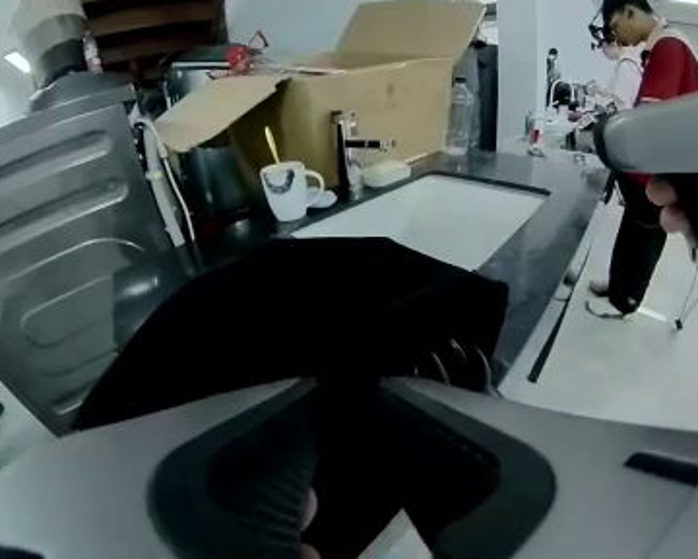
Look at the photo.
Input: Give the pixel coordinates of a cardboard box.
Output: (365, 94)
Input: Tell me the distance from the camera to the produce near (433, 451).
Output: can't see any produce
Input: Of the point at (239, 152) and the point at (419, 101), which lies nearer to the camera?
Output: the point at (419, 101)
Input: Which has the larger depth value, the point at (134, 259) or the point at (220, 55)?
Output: the point at (220, 55)
